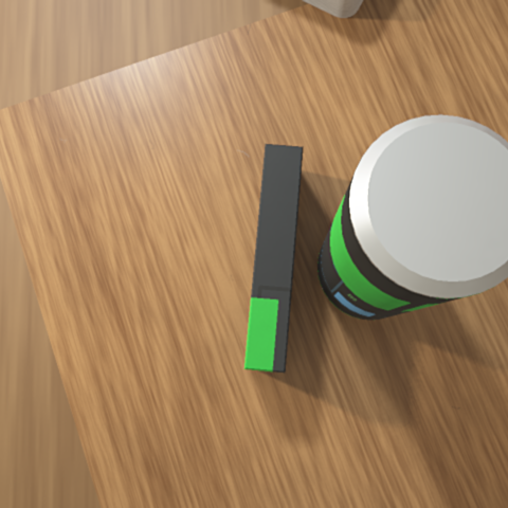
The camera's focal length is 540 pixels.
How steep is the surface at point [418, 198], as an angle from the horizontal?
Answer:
about 0°
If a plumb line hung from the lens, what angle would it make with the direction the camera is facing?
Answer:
about 10°
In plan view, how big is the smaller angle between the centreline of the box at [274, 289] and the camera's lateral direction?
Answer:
about 85°
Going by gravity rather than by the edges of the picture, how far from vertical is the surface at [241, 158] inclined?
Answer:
about 90°
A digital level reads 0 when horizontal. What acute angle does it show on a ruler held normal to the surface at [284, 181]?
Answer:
about 90°
